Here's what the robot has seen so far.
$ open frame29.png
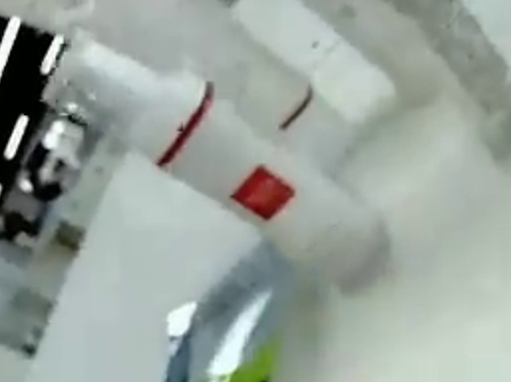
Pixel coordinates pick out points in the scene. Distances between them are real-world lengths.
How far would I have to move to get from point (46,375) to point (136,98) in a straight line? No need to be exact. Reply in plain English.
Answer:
The actual distance between point (46,375) and point (136,98) is close to 563 mm.
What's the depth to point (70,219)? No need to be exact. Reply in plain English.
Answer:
Point (70,219) has a depth from the camera of 3059 mm.
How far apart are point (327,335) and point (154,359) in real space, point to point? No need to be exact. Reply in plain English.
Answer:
Measured point to point, point (327,335) and point (154,359) are 162 mm apart.
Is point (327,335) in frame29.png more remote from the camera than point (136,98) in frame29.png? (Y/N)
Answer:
Y
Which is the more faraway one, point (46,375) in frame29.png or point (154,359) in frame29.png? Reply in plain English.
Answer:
Of point (46,375) in frame29.png and point (154,359) in frame29.png, the more distant from the viewpoint is point (46,375) in frame29.png.
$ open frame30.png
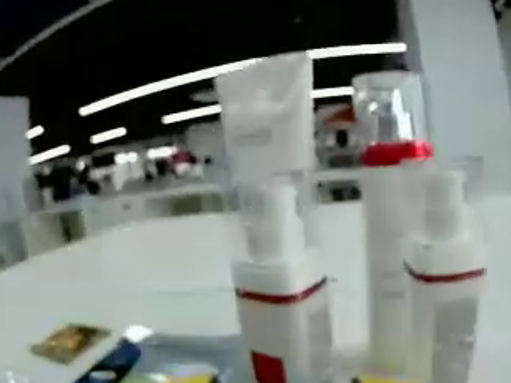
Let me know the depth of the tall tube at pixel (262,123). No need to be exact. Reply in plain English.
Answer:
The distance between the lens and the tall tube at pixel (262,123) is 187 mm.
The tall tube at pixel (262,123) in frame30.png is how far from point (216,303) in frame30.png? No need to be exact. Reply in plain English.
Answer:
Between point (216,303) in frame30.png and the tall tube at pixel (262,123) in frame30.png, the distance is 224 mm.
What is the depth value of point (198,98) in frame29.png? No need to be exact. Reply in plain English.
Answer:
The distance between the lens and point (198,98) in frame29.png is 114 mm.
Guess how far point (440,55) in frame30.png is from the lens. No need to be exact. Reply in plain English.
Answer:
The image puts point (440,55) in frame30.png at a depth of 2164 mm.
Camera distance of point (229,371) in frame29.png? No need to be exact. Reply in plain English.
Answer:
The scene depth at point (229,371) in frame29.png is 191 mm.
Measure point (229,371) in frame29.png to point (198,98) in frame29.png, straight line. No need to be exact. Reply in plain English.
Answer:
The direct distance between point (229,371) in frame29.png and point (198,98) in frame29.png works out to 135 mm.
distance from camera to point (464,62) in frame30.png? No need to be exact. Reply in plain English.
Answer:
Point (464,62) in frame30.png lies at roughly 2119 mm from the camera.
